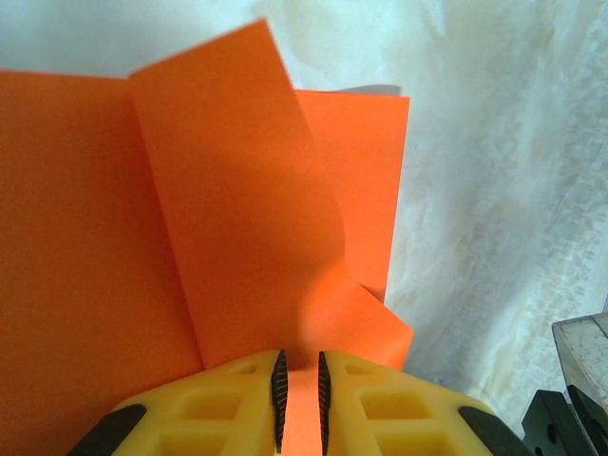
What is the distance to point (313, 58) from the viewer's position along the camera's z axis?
7.7cm

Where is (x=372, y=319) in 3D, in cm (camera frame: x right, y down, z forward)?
(2.3, 2.8, 11.6)

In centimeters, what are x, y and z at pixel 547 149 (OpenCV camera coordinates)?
(12.5, -4.1, 18.4)

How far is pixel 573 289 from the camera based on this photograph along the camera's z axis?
0.321m

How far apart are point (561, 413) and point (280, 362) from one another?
12.3cm

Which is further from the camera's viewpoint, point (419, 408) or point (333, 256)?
point (333, 256)

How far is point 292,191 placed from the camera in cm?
7.8

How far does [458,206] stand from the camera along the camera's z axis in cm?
13.7

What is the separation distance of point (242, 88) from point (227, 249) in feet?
0.098

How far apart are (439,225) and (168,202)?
3.85 inches

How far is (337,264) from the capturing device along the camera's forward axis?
96mm

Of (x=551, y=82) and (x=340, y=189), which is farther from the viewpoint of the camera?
(x=551, y=82)

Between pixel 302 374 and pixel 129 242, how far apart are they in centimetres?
5.8

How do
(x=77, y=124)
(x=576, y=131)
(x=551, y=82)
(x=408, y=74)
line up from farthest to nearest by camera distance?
(x=576, y=131), (x=551, y=82), (x=408, y=74), (x=77, y=124)

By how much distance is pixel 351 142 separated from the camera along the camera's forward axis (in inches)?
3.51

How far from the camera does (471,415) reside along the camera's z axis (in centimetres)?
6.1

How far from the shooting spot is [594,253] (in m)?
0.341
